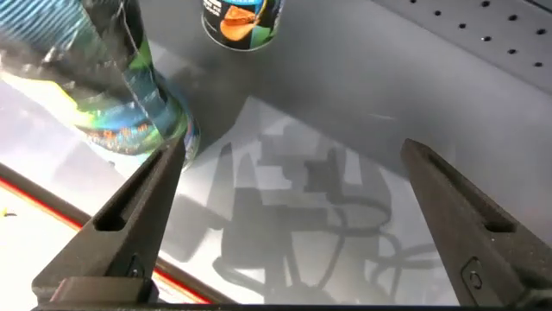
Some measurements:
The image puts the back can at (241, 17) at a depth of eight inches.
Between pixel (334, 77) and pixel (215, 236), the one that lies farther from the camera is pixel (334, 77).
From the lens, pixel (538, 200) is about ten inches away.
Along the camera's viewing axis, pixel (29, 171) is eight inches out.
From where the picture was taken, pixel (265, 234) is about nine inches away.
